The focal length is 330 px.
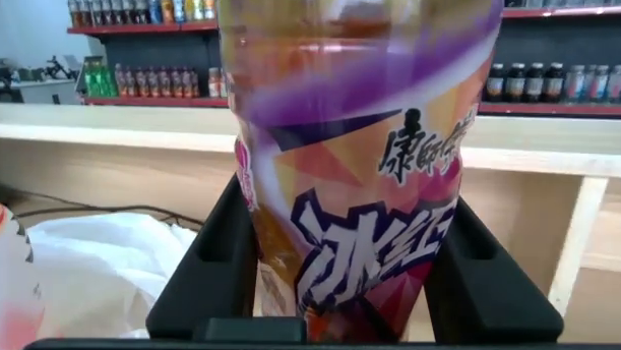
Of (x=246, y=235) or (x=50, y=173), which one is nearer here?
(x=246, y=235)

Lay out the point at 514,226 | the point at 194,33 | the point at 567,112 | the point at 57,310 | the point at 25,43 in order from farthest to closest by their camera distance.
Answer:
the point at 25,43 → the point at 194,33 → the point at 567,112 → the point at 514,226 → the point at 57,310

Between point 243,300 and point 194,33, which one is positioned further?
point 194,33

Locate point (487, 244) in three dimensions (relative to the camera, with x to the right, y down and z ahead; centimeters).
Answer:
(4.4, 1.8, 8.4)

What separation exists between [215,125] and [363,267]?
1.189ft

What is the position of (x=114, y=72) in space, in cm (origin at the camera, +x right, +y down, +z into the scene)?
(-110.2, -57.3, 185.4)

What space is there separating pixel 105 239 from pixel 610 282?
1.796 ft

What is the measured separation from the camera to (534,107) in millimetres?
1477

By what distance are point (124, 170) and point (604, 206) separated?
65.5 cm

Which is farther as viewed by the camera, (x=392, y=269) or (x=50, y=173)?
(x=50, y=173)

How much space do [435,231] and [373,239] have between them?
0.017 m

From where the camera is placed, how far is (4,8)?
118.29 inches

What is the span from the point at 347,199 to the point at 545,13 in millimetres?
1803

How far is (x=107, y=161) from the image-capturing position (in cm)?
54.9

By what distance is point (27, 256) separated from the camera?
236 mm

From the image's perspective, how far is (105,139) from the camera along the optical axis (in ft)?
1.333

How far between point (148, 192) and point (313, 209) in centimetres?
55.3

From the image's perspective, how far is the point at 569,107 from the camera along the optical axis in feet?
4.729

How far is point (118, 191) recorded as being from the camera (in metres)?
0.571

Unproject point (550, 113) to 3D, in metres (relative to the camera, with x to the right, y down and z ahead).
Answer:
(1.053, -0.270, 1.461)

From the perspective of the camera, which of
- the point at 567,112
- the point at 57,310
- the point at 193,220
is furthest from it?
the point at 567,112

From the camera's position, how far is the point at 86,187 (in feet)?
1.922

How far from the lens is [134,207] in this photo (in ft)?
1.867
